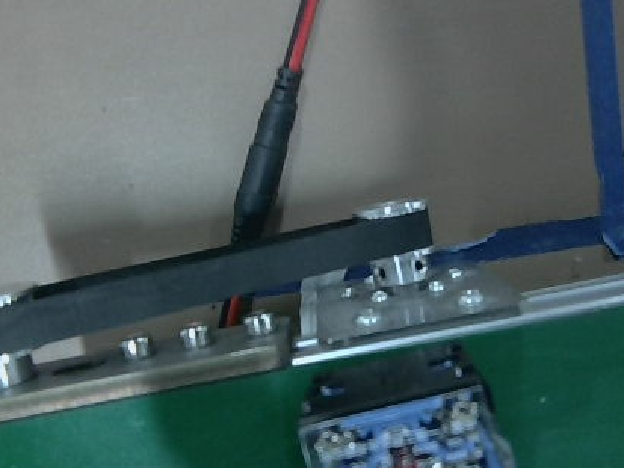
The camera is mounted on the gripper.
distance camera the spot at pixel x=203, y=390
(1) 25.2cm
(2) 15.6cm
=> (2)
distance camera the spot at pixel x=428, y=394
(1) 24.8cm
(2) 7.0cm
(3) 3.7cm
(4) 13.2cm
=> (4)
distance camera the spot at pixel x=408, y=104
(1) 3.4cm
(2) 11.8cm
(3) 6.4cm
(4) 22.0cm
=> (4)
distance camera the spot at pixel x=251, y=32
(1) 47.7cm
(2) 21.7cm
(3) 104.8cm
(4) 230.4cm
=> (2)
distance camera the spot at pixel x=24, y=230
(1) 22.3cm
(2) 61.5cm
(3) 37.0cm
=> (1)
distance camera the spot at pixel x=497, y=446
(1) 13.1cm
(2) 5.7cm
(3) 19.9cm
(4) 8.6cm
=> (1)
